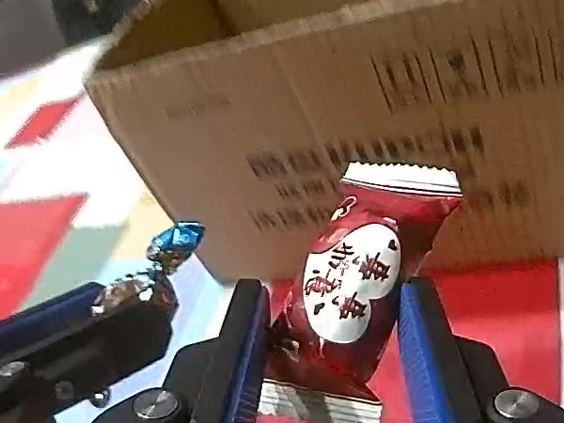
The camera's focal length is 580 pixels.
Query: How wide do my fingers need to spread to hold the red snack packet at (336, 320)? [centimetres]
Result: 2.2 centimetres.
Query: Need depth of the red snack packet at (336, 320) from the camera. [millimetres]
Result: 116 millimetres.
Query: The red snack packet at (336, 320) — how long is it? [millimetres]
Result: 53 millimetres.
